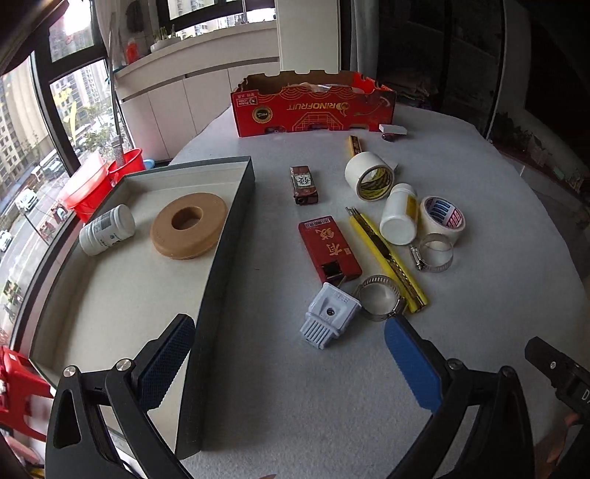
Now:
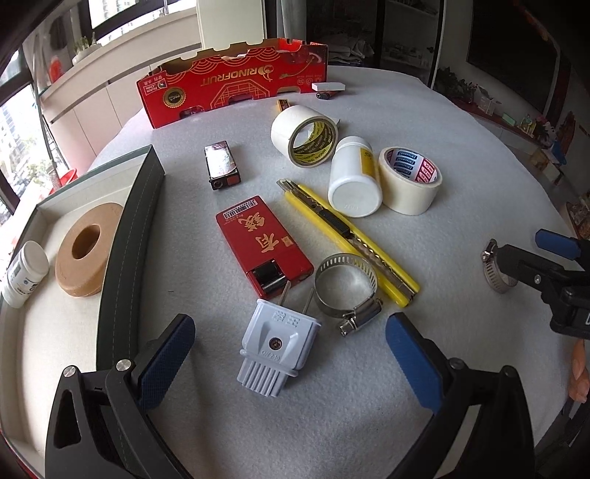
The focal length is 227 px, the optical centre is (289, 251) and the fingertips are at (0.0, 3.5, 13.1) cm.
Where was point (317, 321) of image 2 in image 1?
[359, 303]
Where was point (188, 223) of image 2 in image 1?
[273, 223]
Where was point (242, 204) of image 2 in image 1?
[319, 220]
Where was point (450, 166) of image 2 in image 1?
[479, 216]
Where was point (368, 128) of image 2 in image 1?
[419, 174]
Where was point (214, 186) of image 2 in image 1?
[298, 201]
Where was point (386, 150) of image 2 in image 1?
[427, 198]
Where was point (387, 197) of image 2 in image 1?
[420, 233]
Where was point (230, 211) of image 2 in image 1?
[310, 223]
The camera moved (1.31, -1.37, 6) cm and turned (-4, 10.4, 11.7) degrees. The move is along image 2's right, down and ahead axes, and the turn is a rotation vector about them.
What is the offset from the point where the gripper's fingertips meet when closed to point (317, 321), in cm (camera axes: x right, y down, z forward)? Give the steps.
In image 1: (359, 303)
Lens distortion: small
Without the rotation = (359, 303) rotated by (4, -10.4, -11.7) degrees = (322, 275)
Shift in y = 275 - 321 = -46 px
Pixels from centre = 275 - 251 = 24 px
Depth = (focal length * move down - pixels from centre * move ahead) / shift = (227 * (-1.37) - 24 * 6) / (-46) = (-310.99 - 144) / (-46) = -454.99 / (-46) = 9.9 cm
Right of the camera ≈ 1.3 cm
Down from the camera ≈ 3.2 cm
Offset = (right, down, depth) - fingertips = (1.3, 3.2, 9.9) - (0.0, 3.5, 13.1) = (1.3, -0.3, -3.2) cm
Between the fingers? maybe
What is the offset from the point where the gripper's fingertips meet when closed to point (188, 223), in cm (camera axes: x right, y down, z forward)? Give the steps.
In image 1: (273, 223)
Lens distortion: too large to triangulate
Depth by eye ≈ 15.2 cm
Right of the camera ≈ -7.3 cm
Down from the camera ≈ -2.0 cm
Offset = (right, down, depth) - fingertips = (-7.3, -2.0, 15.2) - (0.0, 3.5, 13.1) = (-7.3, -5.5, 2.1) cm
Between the fingers? no
